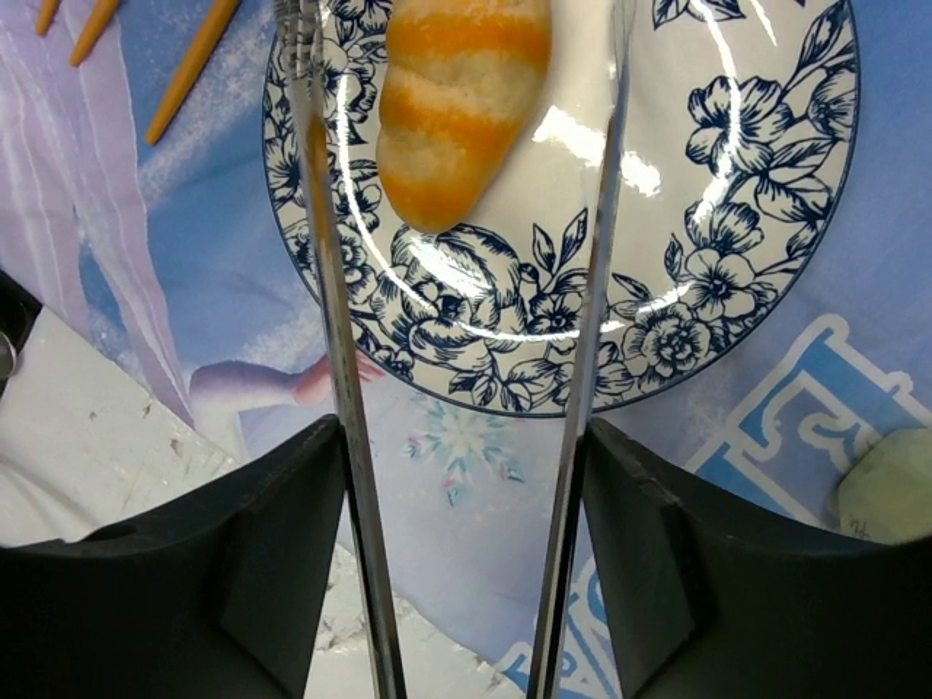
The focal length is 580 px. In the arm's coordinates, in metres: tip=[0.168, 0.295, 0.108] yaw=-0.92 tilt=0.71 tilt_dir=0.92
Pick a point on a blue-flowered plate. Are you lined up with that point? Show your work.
Blue-flowered plate: at (728, 277)
Spot straight below the gripper: (513, 359)
Gap right in the image ≈ 0.080 m
Gap up in the image ≈ 0.034 m
Image right, in the arm's axes = (cos(yaw), sin(yaw)) = (cos(-0.92), sin(-0.92)) = (0.606, -0.796)
Image up, in the arm's axes = (-sin(yaw), cos(yaw)) = (0.796, 0.606)
Move = gap right × image right + gap up × image up = 0.080 × (0.606, -0.796) + 0.034 × (0.796, 0.606) = (0.076, -0.043) m
New position = tip + move = (0.168, 0.295) + (0.076, -0.043) = (0.244, 0.252) m
Distance to move = √(0.076² + (-0.043)²) = 0.087 m
Lined up (within 0.02 m)? 0.087 ≥ 0.02, so no
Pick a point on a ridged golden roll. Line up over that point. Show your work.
Ridged golden roll: at (459, 102)
Spot straight below the gripper: (513, 359)
Gap right in the image ≈ -0.015 m
Gap up in the image ≈ 0.094 m
Image right, in the arm's axes = (cos(yaw), sin(yaw)) = (cos(-0.92), sin(-0.92)) = (0.606, -0.796)
Image up, in the arm's axes = (-sin(yaw), cos(yaw)) = (0.796, 0.606)
Move = gap right × image right + gap up × image up = -0.015 × (0.606, -0.796) + 0.094 × (0.796, 0.606) = (0.066, 0.069) m
New position = tip + move = (0.168, 0.295) + (0.066, 0.069) = (0.234, 0.364) m
Distance to move = √(0.066² + 0.069²) = 0.095 m
Already lined up (within 0.02 m)? 0.095 ≥ 0.02, so no
